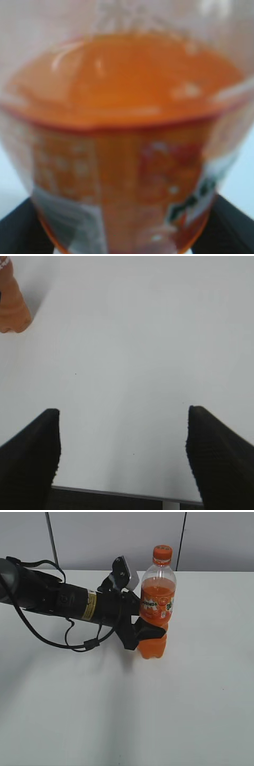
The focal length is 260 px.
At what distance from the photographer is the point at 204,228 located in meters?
0.097

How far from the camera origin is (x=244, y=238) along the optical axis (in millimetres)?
75

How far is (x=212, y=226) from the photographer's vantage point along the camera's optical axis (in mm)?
90

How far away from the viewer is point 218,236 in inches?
3.35

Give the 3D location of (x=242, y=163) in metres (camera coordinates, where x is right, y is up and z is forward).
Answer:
(0.093, -0.030, 0.217)

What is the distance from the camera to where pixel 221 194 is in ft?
0.654

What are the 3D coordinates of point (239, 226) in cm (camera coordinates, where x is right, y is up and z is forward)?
(3.3, -3.0, 8.0)

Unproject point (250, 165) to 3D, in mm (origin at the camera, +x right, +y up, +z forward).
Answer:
(99, -31, 216)

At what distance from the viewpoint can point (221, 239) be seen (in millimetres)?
83

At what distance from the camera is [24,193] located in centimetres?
19.8

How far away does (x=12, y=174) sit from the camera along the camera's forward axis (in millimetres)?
208

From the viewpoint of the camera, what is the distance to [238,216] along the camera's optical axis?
0.087 meters
